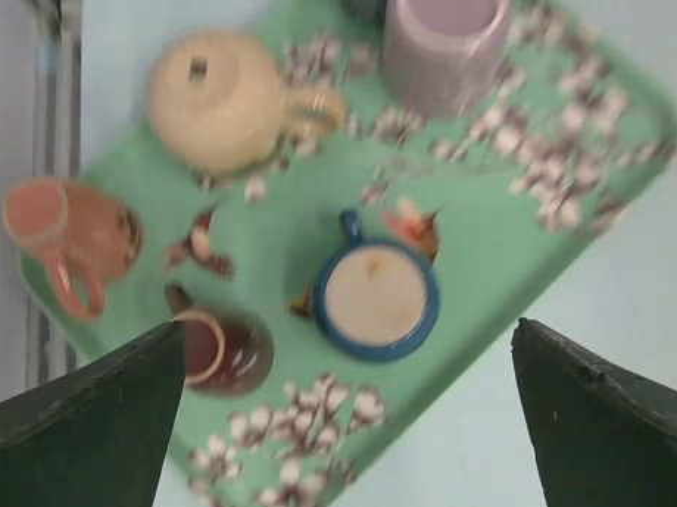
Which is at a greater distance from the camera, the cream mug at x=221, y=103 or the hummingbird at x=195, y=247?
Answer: The hummingbird.
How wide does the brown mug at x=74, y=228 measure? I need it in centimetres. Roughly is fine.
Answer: 7 centimetres.
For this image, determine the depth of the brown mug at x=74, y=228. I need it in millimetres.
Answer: 363 millimetres.
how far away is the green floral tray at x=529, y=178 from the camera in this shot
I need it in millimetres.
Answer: 435 millimetres.
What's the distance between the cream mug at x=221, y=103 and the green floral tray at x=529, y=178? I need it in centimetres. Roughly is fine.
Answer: 23 centimetres.
